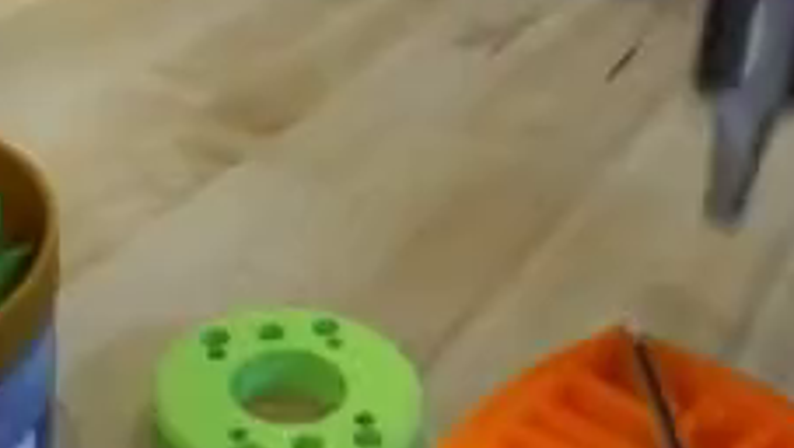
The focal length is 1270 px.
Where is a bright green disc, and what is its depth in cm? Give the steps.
Location: (288, 397)
Opposite edges: (155, 416), (421, 416)
Apparent size = 421 − 155 = 266 px
Physical size ≈ 8.4 cm
Distance from the camera = focal length × physical size / apparent size = 1270 × 8.4 / 266 = 40.1 cm
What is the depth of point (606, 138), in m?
0.605
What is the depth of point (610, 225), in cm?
54.1
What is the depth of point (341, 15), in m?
0.701
